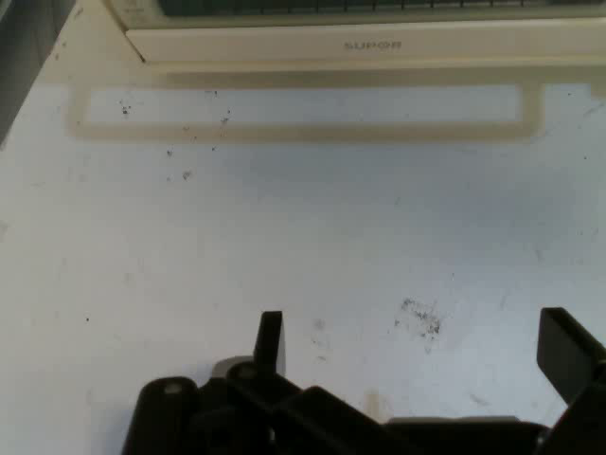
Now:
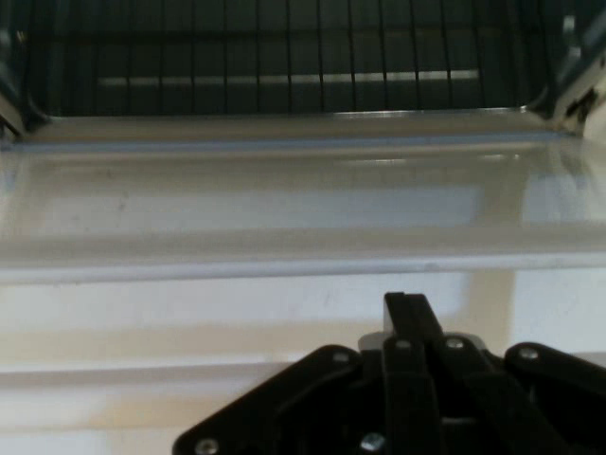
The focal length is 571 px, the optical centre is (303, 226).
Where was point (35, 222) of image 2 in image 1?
[154, 105]
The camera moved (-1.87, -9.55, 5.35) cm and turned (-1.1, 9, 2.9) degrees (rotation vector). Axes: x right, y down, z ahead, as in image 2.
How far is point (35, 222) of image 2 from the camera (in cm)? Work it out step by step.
Match in image 1: (154, 105)
Lens distortion: small
Without the rotation = (154, 105) rotated by (1.1, -9, -2.9) degrees = (46, 97)
Shift in y = 97 − 222 = -125 px
Pixels from centre = 97 − 226 = -129 px
Depth = (focal length × move down − pixels from centre × move ahead) / shift = (571 × (-9.55) − (-129) × 5.35) / (-125) = (-5453.05 − (-690.15)) / (-125) = -4762.9 / (-125) = 38.1 cm
